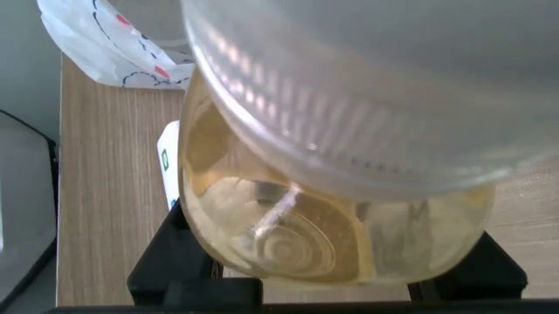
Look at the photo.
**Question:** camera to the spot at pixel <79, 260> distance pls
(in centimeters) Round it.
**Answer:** ~22 centimeters.

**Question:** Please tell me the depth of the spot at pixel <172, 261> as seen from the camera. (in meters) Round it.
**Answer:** ~0.07 meters.

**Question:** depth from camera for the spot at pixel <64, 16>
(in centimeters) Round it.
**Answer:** ~24 centimeters.

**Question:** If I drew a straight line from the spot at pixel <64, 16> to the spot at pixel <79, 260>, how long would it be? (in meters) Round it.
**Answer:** ~0.20 meters.

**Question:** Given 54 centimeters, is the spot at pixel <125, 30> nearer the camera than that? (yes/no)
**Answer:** Yes.

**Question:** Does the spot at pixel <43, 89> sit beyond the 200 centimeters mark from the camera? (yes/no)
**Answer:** No.

